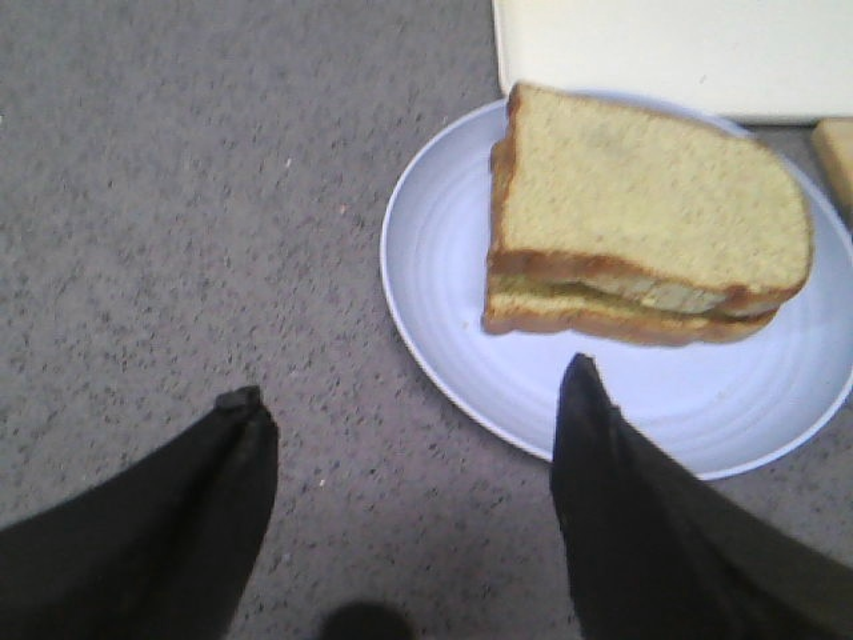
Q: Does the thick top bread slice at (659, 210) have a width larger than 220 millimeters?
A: No.
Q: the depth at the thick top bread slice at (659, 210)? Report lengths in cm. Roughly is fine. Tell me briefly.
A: Looking through the camera, the thick top bread slice at (659, 210) is about 29 centimeters away.
